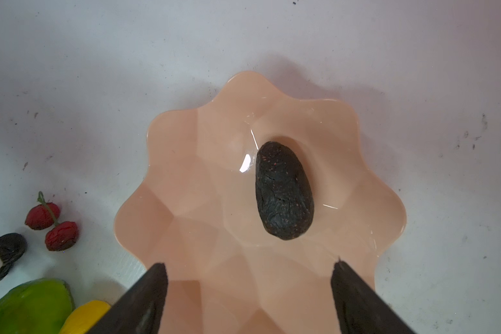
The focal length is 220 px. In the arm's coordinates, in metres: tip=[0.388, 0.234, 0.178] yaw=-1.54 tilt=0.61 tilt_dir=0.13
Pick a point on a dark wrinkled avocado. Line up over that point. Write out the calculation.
Dark wrinkled avocado: at (284, 197)
Going straight down, the gripper lands at: (258, 217)
Error right in the image ~ 0.026 m
Error up in the image ~ 0.024 m
Image right, in the arm's axes = (cos(yaw), sin(yaw)) = (cos(-1.54), sin(-1.54)) = (0.031, -1.000)
Image up, in the arm's axes = (-sin(yaw), cos(yaw)) = (1.000, 0.031)
Move = error right * image right + error up * image up = 0.026 * (0.031, -1.000) + 0.024 * (1.000, 0.031) = (0.025, -0.025) m
Target = tip + move = (0.388, 0.234) + (0.025, -0.025) = (0.413, 0.209) m
Length of the move = sqrt(0.025**2 + (-0.025)**2) = 0.035 m
Lined up before the move (within 0.02 m)? 0.035 >= 0.02, so no
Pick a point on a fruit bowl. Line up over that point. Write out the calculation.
Fruit bowl: at (250, 289)
Going straight down, the gripper lands at: (258, 217)
Error right in the image ~ -0.009 m
Error up in the image ~ -0.068 m
Image right, in the arm's axes = (cos(yaw), sin(yaw)) = (cos(-1.54), sin(-1.54)) = (0.031, -1.000)
Image up, in the arm's axes = (-sin(yaw), cos(yaw)) = (1.000, 0.031)
Move = error right * image right + error up * image up = -0.009 * (0.031, -1.000) + (-0.068) * (1.000, 0.031) = (-0.068, 0.007) m
Target = tip + move = (0.388, 0.234) + (-0.068, 0.007) = (0.320, 0.241) m
Length of the move = sqrt((-0.068)**2 + 0.007**2) = 0.068 m
Lined up before the move (within 0.02 m)? 0.068 >= 0.02, so no
